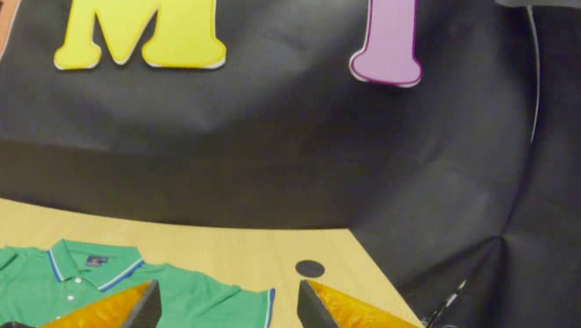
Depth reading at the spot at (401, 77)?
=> 50.7 cm.
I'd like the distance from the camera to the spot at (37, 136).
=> 39.8 cm.
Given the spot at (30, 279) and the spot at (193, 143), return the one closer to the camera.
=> The spot at (30, 279).
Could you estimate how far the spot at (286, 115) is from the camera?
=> 50.5 cm.
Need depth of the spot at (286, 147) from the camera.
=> 53.3 cm.
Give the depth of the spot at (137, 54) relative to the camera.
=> 41.5 cm.
